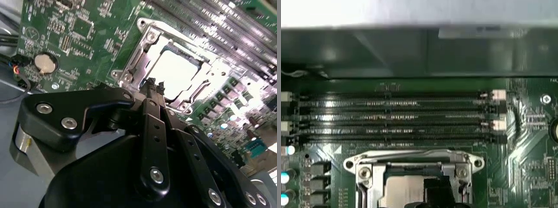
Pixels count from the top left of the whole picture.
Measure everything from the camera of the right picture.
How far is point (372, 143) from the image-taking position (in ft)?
0.627

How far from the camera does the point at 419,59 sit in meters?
0.129

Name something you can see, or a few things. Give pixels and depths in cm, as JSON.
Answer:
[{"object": "silver cpu cover", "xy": [412, 163], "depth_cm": 18.6}]

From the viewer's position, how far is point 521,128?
19.1 centimetres

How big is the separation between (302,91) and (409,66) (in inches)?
3.66

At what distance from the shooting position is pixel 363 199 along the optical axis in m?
0.186

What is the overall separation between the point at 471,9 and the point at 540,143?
0.175m

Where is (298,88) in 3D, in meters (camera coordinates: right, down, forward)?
(-0.090, -0.012, 0.192)

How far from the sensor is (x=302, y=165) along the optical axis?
0.629ft

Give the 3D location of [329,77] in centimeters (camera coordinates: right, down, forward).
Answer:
(-6.6, -2.0, 19.0)

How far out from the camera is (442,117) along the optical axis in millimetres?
190

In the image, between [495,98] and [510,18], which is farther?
[495,98]

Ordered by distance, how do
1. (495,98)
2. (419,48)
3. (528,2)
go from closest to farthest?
(528,2) < (419,48) < (495,98)

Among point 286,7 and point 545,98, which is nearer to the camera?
point 286,7

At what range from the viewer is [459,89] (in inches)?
7.49

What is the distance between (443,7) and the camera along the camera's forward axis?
0.043 m

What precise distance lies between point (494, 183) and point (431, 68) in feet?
0.326

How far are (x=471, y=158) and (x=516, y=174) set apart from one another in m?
0.036
